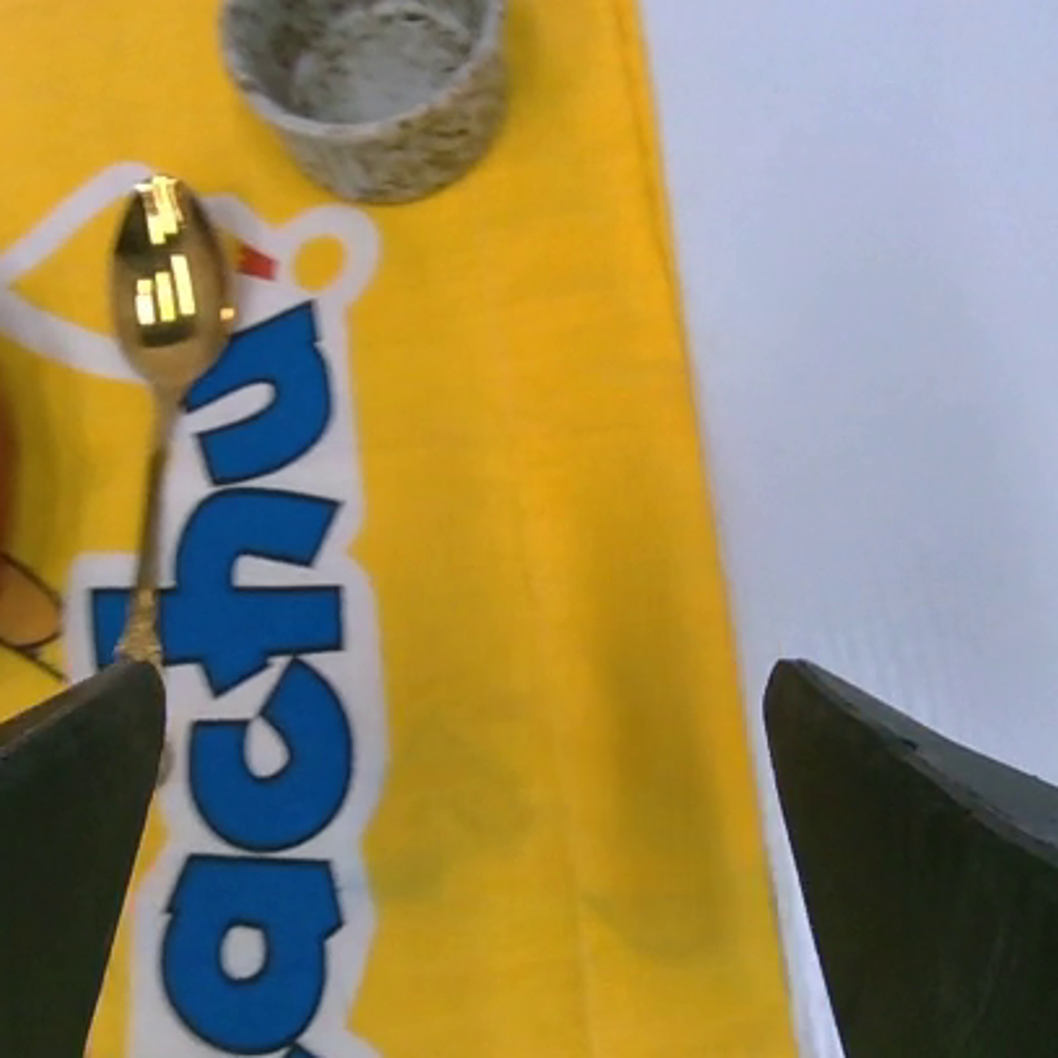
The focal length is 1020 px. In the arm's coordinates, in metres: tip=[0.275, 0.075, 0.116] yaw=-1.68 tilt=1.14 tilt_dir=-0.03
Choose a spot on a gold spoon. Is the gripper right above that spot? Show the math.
Gold spoon: pixel (167, 359)
Spot straight below the gripper: (534, 736)
Gap right in the image ≈ -0.096 m
Gap up in the image ≈ 0.098 m
Image right, in the arm's axes = (cos(yaw), sin(yaw)) = (cos(-1.68), sin(-1.68)) = (-0.109, -0.994)
Image up, in the arm's axes = (-sin(yaw), cos(yaw)) = (0.994, -0.109)
Move = gap right × image right + gap up × image up = -0.096 × (-0.109, -0.994) + 0.098 × (0.994, -0.109) = (0.108, 0.085) m
Goal = tip + move = (0.275, 0.075) + (0.108, 0.085) = (0.383, 0.160) m
Length of the move = √(0.108² + 0.085²) = 0.137 m
Lined up (within 0.02 m)? 0.137 ≥ 0.02, so no
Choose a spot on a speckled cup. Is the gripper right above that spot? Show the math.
Speckled cup: pixel (364, 47)
Spot straight below the gripper: (534, 736)
Gap right in the image ≈ -0.046 m
Gap up in the image ≈ 0.189 m
Image right, in the arm's axes = (cos(yaw), sin(yaw)) = (cos(-1.68), sin(-1.68)) = (-0.109, -0.994)
Image up, in the arm's axes = (-sin(yaw), cos(yaw)) = (0.994, -0.109)
Move = gap right × image right + gap up × image up = -0.046 × (-0.109, -0.994) + 0.189 × (0.994, -0.109) = (0.193, 0.025) m
Goal = tip + move = (0.275, 0.075) + (0.193, 0.025) = (0.468, 0.100) m
Length of the move = √(0.193² + 0.025²) = 0.195 m
Lined up (within 0.02 m)? 0.195 ≥ 0.02, so no
